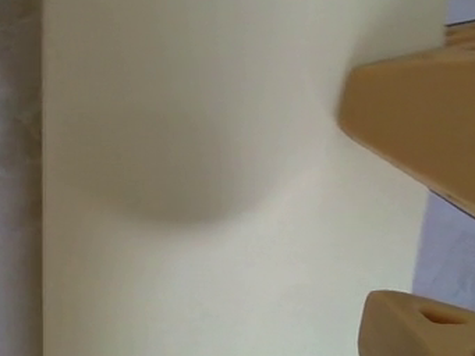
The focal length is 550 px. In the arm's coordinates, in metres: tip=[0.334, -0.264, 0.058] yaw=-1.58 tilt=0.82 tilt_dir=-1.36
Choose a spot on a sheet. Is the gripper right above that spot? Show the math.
Sheet: pixel (223, 0)
Where the gripper would land: (73, 260)
Offset right in the picture ≈ 0.029 m
Offset up in the picture ≈ 0.051 m
Picture right, in the arm's axes = (cos(yaw), sin(yaw)) = (cos(-1.58), sin(-1.58)) = (-0.009, -1.000)
Picture up, in the arm's axes = (-sin(yaw), cos(yaw)) = (1.000, -0.009)
Move = offset right · picture right + offset up · picture up = 0.029 · (-0.009, -1.000) + 0.051 · (1.000, -0.009) = (0.051, -0.029) m
New position = tip + move = (0.334, -0.264) + (0.051, -0.029) = (0.385, -0.293) m
Distance to move = √(0.051² + (-0.029)²) = 0.059 m
Lined up (within 0.02 m)? 0.059 ≥ 0.02, so no
